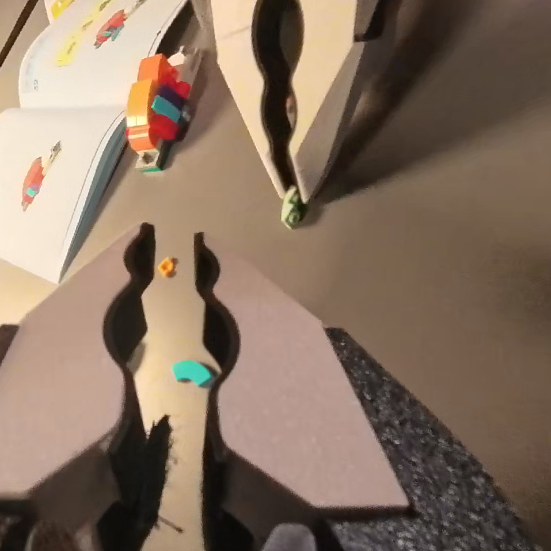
The point at (25,261) or the point at (463,74): which one is nearer the camera? -> the point at (463,74)
Is the point at (295,291) located more distant from the camera compared to the point at (430,363)? -> yes
Given 80 millimeters, is the point at (121,519) nearer the camera than that? -> no
